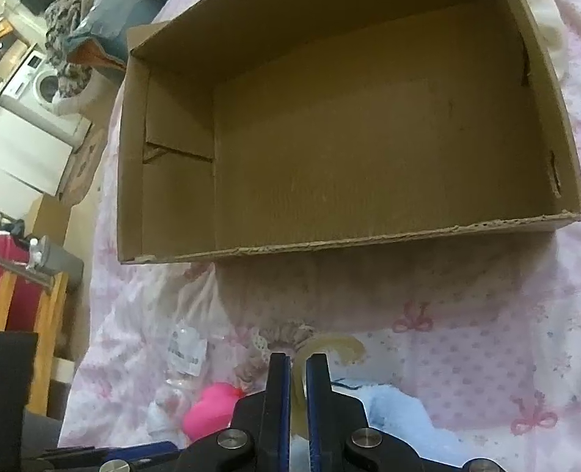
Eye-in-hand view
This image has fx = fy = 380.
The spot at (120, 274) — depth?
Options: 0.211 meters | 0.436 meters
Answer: 0.436 meters
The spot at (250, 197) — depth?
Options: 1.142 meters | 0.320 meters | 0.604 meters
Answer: 0.320 meters
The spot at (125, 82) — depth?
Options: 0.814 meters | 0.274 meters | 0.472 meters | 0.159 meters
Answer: 0.274 meters
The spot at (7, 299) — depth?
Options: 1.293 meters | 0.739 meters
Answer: 1.293 meters
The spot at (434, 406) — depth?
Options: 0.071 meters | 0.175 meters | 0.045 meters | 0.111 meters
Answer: 0.175 meters
